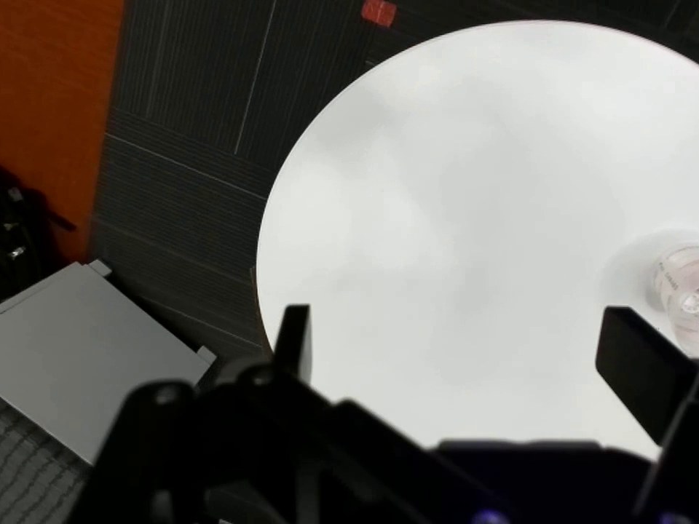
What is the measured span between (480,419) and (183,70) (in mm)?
1077

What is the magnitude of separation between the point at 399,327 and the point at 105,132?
1.11 m

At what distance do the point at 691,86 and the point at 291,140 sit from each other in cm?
93.7

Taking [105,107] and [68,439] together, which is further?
[105,107]

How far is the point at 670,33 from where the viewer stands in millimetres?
1074

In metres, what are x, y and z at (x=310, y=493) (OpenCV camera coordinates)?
(-0.007, 0.043, 0.099)

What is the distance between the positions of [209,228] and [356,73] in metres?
0.56

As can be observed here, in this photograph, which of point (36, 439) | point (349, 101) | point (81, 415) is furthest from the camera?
point (81, 415)

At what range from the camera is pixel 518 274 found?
599 mm

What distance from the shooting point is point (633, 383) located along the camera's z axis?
0.454 feet

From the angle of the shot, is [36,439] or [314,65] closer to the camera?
[36,439]

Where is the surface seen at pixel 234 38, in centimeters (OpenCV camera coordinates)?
(-26.9, -52.3, 125.1)

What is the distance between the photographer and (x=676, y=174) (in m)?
0.53

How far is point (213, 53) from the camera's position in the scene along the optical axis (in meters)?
1.27

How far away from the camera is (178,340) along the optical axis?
1.50 metres

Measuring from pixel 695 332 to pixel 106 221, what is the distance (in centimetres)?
142.5

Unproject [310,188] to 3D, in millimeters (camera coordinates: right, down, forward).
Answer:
(-44, -83, 604)

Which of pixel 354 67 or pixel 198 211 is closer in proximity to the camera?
pixel 354 67

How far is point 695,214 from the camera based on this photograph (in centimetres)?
54.3

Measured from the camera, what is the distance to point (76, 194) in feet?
4.88

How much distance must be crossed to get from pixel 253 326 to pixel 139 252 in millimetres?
380

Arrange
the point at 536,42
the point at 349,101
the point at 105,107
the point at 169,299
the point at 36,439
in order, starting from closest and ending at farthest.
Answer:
the point at 536,42, the point at 349,101, the point at 36,439, the point at 105,107, the point at 169,299

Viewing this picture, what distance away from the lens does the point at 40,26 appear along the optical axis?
4.399ft
